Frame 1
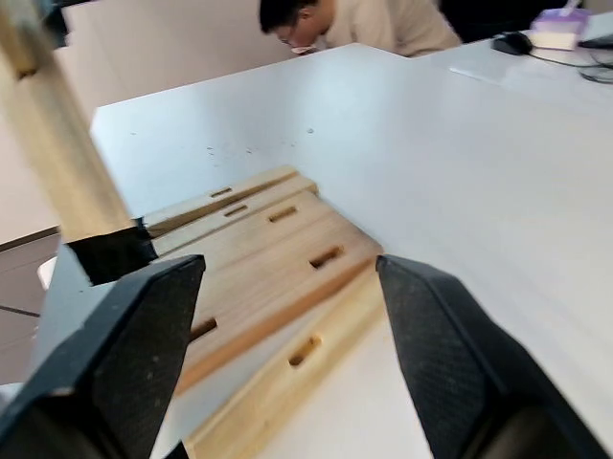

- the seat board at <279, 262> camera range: 0.274 metres
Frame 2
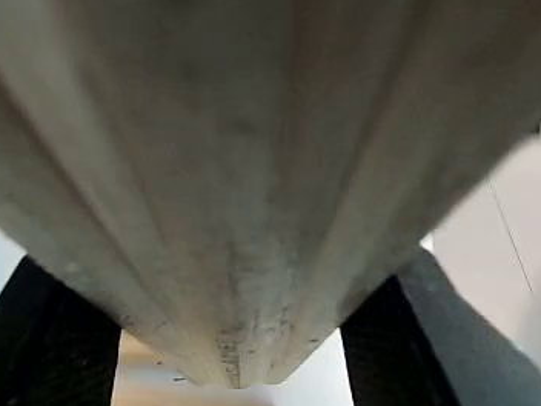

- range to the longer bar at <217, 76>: 0.035 metres
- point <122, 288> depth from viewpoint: 0.062 metres
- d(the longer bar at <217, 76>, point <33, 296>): 0.044 metres
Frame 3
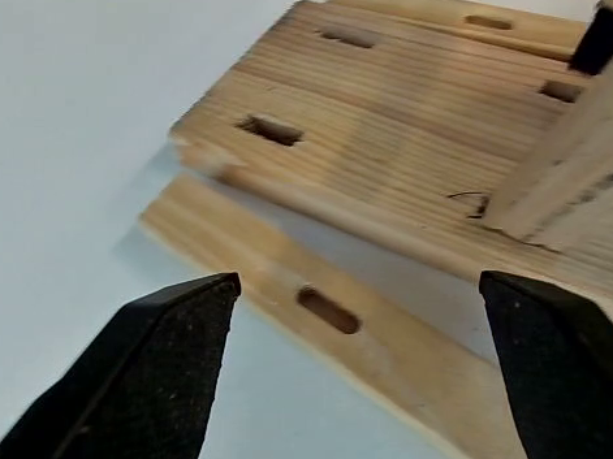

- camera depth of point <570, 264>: 0.139 metres
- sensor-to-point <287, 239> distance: 0.177 metres
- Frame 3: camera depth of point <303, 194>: 0.186 metres
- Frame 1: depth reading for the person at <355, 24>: 0.902 metres
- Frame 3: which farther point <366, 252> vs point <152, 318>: Point <366, 252>
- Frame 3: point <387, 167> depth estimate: 0.178 metres
